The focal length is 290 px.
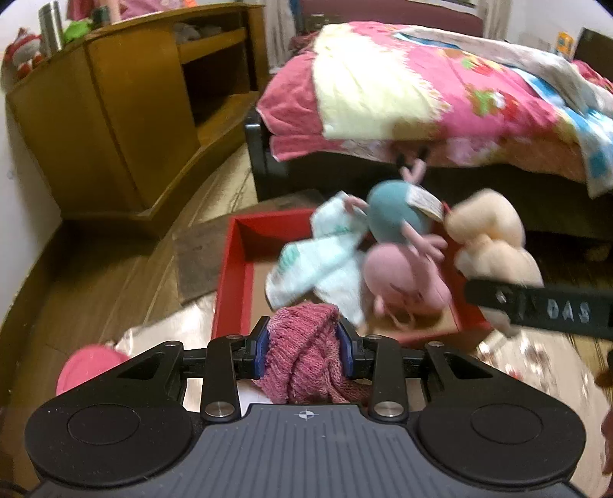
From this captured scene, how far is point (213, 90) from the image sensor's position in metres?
1.27

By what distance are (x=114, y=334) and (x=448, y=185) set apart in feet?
2.73

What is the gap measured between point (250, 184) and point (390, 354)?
0.95 meters

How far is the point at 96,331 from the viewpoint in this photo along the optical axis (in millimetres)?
601

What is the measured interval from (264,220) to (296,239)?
0.05 meters

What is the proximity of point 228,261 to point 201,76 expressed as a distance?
1.37m

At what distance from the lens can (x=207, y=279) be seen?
1.267 ft

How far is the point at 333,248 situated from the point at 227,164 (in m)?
0.88

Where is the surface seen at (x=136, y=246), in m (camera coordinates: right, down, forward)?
(-0.531, -0.039, 0.787)

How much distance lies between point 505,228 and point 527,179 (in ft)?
1.49

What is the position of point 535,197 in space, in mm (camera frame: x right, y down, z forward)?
(493, -132, 459)

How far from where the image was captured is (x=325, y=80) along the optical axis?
0.40 meters

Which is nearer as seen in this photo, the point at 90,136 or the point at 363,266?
the point at 363,266

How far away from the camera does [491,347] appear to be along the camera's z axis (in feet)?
0.92

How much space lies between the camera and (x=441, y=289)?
11.48 inches

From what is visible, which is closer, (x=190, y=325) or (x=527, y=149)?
(x=190, y=325)

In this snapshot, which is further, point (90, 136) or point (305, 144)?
point (90, 136)

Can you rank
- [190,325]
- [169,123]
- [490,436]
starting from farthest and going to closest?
1. [169,123]
2. [190,325]
3. [490,436]

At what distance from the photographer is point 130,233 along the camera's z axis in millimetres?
754

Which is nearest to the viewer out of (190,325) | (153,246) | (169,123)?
(190,325)

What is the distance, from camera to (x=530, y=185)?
1.453 ft

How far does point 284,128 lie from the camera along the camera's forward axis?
1.444ft

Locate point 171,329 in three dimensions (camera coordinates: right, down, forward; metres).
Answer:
(-0.165, 0.086, 0.316)
